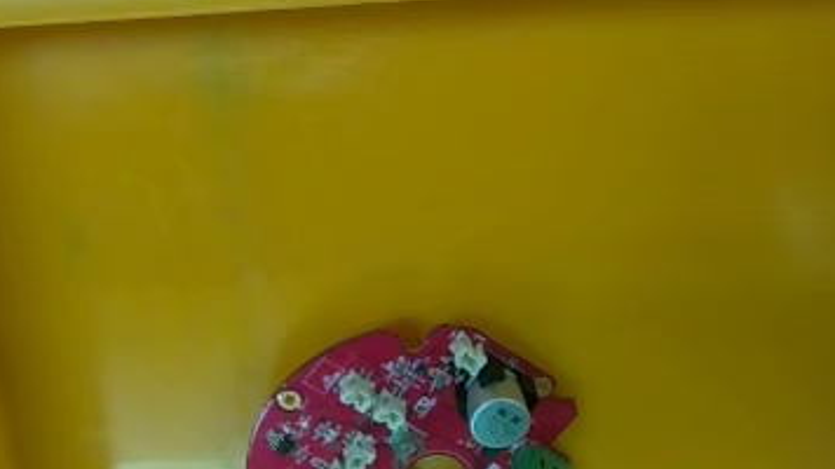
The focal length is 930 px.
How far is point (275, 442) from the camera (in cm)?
25.6
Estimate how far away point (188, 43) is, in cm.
23.8
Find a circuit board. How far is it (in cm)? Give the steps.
Position in the image: (338, 449)
Edge pixels: (246, 462), (511, 451)
Size in the image = sqrt((511 - 246)**2 + (462 - 451)**2) = 265 px
Physical size ~ 7.5 cm
Depth = focal length * physical size / size in the image = 930 * 7.5 / 265 = 26.3 cm
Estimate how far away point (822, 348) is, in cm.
25.9
